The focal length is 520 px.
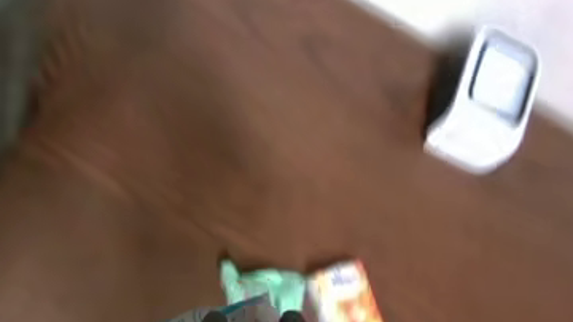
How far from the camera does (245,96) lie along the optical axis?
0.508 m

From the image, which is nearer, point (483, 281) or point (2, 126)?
point (2, 126)

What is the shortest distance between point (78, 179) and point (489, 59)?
1.385ft

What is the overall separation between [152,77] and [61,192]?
137 mm

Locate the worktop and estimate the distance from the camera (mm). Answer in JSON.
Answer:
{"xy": [209, 145], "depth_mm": 471}

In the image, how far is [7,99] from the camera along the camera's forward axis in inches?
12.58

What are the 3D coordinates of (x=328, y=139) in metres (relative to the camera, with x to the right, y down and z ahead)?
(0.041, -0.022, 0.529)

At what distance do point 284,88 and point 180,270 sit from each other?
21.5 centimetres

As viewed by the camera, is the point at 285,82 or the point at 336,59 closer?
the point at 285,82

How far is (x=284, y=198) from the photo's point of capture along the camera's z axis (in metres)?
0.483

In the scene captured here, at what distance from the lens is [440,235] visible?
1.775ft

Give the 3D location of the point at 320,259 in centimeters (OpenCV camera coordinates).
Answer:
(3.0, 8.9, 47.5)

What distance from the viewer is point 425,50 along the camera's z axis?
0.638 metres

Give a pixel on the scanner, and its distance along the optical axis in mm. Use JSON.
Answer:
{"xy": [483, 99], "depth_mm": 547}

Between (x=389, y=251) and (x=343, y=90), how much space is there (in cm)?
17.5

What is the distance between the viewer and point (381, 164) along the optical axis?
1.786 ft

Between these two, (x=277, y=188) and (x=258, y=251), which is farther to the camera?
(x=277, y=188)

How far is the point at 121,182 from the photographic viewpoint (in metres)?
0.425

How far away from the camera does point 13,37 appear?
0.257 meters
